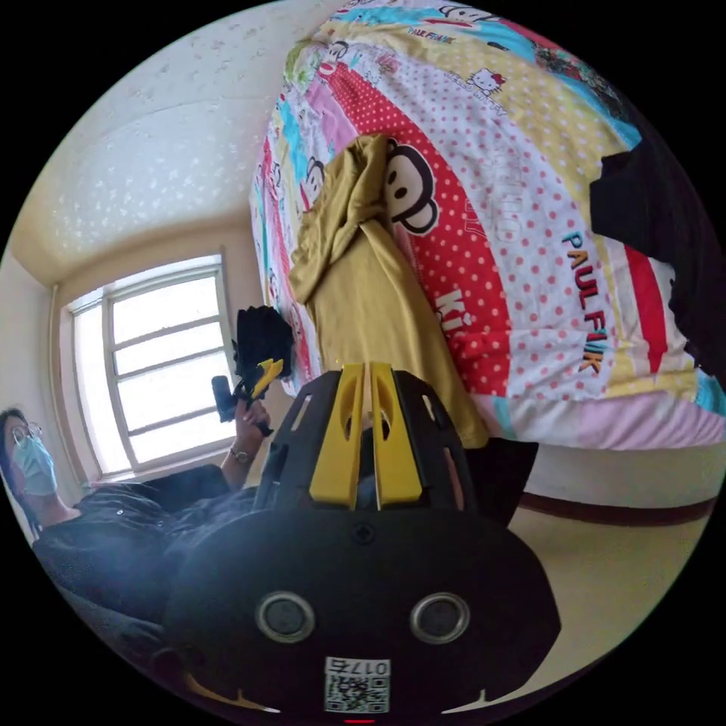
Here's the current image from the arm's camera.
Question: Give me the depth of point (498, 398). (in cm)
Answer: About 21.9 centimeters from the camera.

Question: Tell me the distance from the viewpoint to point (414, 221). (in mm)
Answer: Looks like 263 millimeters.

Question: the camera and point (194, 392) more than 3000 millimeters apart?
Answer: no

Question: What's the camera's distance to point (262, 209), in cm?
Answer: The camera is 101.1 centimeters from point (262, 209).

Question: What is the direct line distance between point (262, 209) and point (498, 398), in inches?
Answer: My estimate is 59.9 inches.

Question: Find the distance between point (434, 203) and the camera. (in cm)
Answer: The camera is 22.7 centimeters from point (434, 203).

